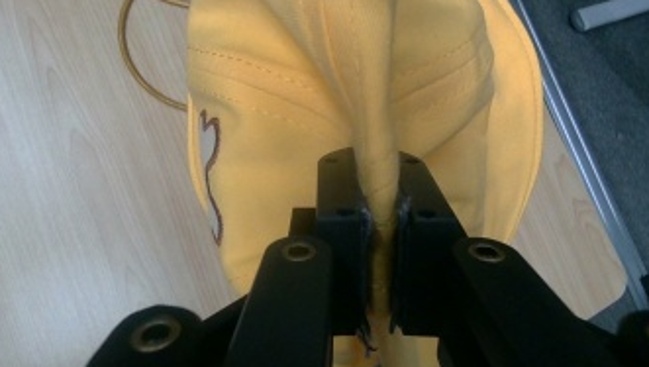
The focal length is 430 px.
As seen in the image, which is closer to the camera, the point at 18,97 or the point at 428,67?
the point at 428,67

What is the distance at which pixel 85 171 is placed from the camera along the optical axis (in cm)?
36.4

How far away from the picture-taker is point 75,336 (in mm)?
346

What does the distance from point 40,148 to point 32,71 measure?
0.069 metres

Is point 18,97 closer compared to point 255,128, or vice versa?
point 255,128

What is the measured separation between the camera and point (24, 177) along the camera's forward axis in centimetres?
35.2

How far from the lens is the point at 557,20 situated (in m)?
1.304

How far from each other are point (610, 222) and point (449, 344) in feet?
4.695

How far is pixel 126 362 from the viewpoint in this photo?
0.178 feet

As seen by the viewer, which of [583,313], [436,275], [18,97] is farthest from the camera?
[583,313]

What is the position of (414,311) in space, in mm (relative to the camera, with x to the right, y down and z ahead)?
(17, 24, 83)

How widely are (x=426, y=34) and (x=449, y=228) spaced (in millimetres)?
79

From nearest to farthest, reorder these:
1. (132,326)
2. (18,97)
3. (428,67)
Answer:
(132,326) → (428,67) → (18,97)

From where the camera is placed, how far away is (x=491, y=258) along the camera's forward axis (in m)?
0.072

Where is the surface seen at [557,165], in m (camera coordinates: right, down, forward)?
(0.268, -0.021, 0.486)

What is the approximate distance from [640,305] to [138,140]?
56.60 inches

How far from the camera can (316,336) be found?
0.182ft

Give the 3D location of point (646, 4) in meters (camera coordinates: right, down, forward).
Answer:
(1.052, -0.584, 1.359)

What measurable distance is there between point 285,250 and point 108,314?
13.47 inches

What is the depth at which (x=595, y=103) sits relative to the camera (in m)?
1.292

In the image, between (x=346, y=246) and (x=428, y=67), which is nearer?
(x=346, y=246)

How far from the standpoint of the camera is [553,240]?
47.1cm
